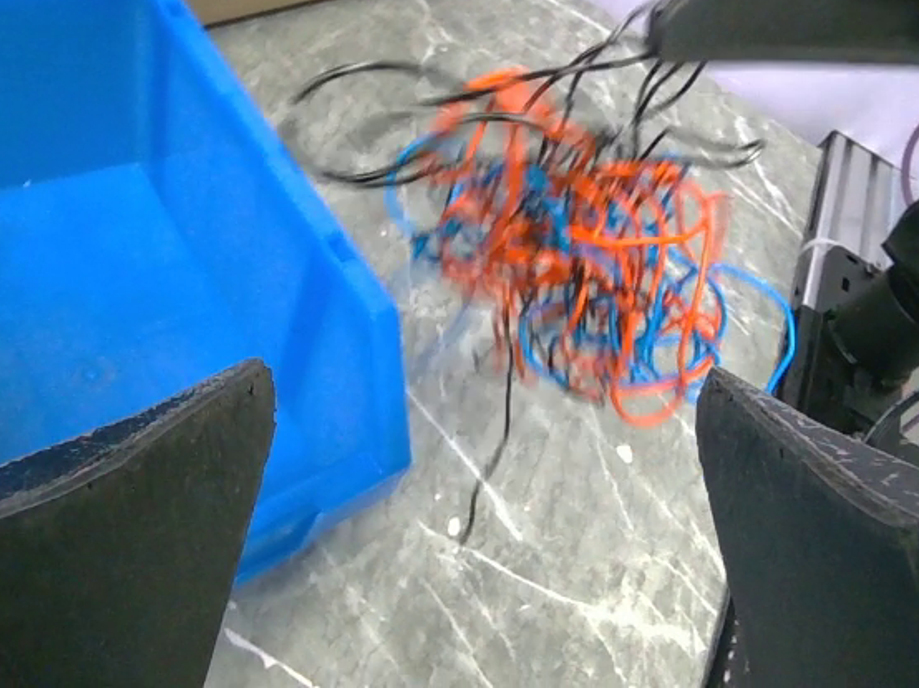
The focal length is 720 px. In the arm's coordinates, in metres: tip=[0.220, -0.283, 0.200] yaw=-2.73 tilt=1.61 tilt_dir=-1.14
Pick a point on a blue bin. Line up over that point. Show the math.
Blue bin: pixel (83, 244)
Going straight down, the gripper lands at: (335, 633)
Error right in the image ≈ -0.148 m
Error up in the image ≈ 0.152 m
Image right, in the arm's axes = (cos(yaw), sin(yaw)) = (cos(-2.73), sin(-2.73)) = (-0.916, -0.400)
Image up, in the arm's axes = (-sin(yaw), cos(yaw)) = (0.400, -0.916)
Move = error right * image right + error up * image up = -0.148 * (-0.916, -0.400) + 0.152 * (0.400, -0.916) = (0.196, -0.080) m
New position = tip + move = (0.220, -0.283) + (0.196, -0.080) = (0.416, -0.363) m
Length of the move = sqrt(0.196^2 + (-0.080)^2) = 0.212 m
Lined up already (within 0.02 m)? 0.212 >= 0.02, so no
